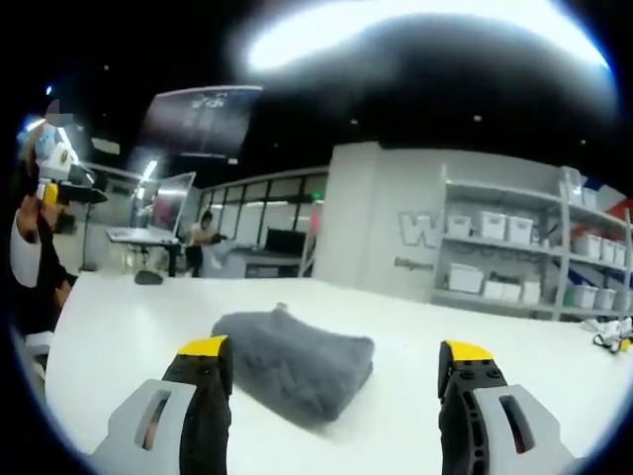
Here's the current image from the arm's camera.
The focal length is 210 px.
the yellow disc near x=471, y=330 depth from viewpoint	can't see any yellow disc
